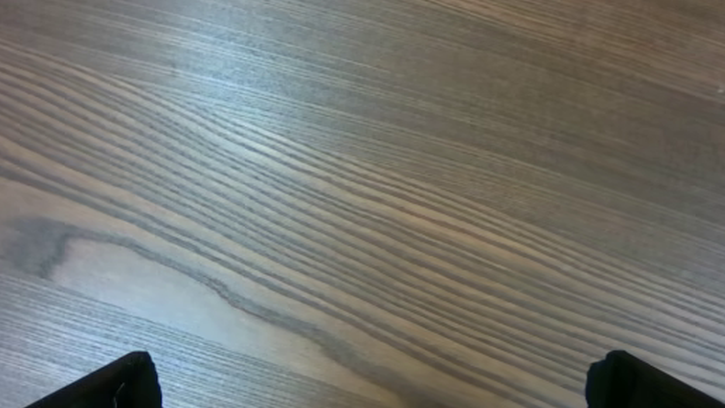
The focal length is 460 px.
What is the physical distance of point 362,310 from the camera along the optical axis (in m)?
0.313

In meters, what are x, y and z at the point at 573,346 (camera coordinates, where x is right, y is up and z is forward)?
(0.143, -0.097, 0.300)

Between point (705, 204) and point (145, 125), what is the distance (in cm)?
39.1

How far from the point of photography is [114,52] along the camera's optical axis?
1.096 feet

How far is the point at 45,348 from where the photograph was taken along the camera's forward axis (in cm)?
32.9

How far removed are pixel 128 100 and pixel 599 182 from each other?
33.3cm

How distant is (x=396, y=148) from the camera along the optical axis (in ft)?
1.038

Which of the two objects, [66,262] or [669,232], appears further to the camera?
[66,262]

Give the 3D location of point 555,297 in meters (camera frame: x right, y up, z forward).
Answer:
(0.131, -0.064, 0.302)

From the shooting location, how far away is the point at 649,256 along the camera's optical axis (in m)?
0.299

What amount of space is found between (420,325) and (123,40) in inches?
11.46

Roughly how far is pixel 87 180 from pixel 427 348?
0.266 m

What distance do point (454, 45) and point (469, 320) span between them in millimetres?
189

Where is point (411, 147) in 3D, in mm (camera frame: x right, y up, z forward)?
(34, 39, 316)

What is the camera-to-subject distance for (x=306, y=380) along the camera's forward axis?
1.029 feet

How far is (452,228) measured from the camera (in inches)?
12.24

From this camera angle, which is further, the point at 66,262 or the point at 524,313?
the point at 66,262

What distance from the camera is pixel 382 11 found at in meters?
0.321

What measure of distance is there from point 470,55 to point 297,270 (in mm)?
191

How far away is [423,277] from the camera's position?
1.020 ft
